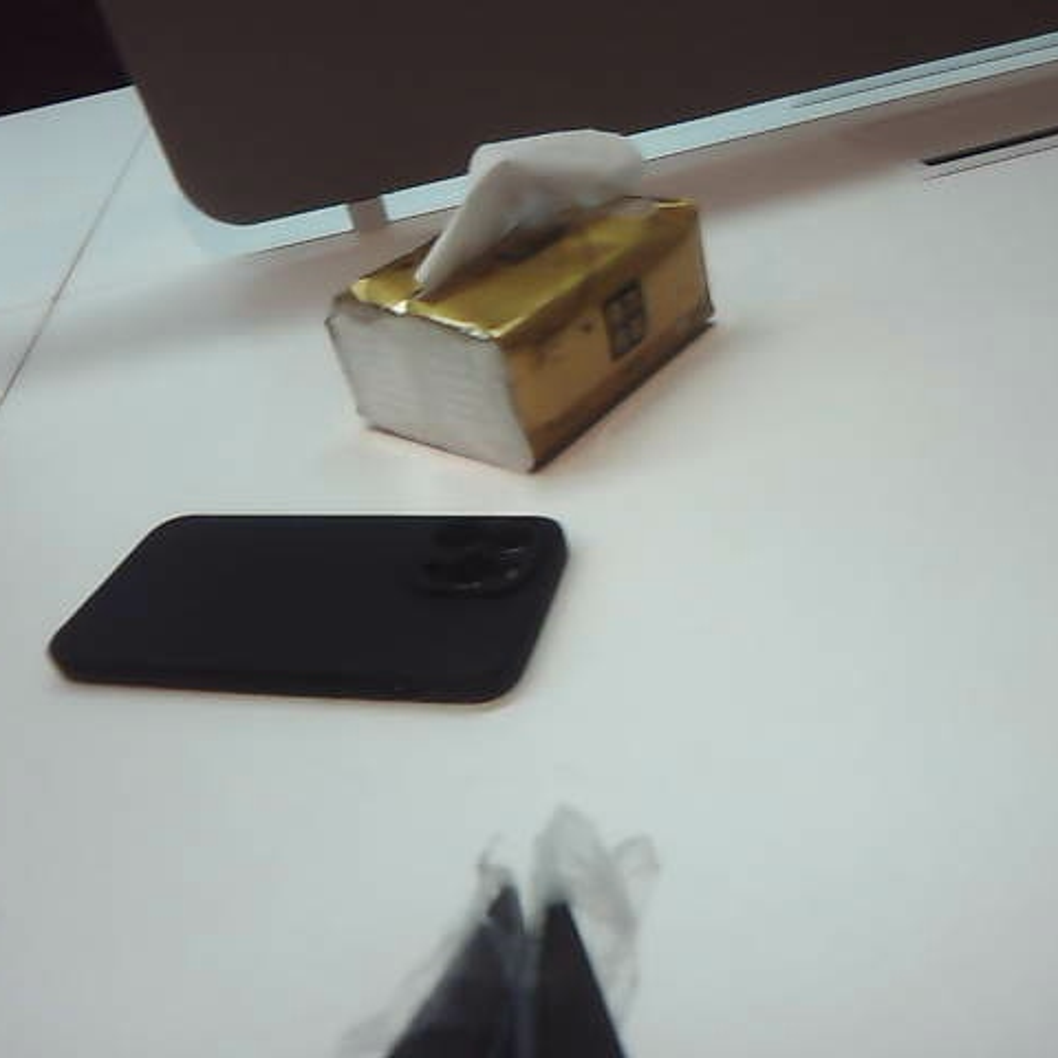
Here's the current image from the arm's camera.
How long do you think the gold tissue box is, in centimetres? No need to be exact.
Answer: ~16 centimeters
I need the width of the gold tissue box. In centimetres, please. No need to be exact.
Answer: ~8 centimeters
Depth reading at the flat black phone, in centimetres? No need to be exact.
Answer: ~32 centimeters
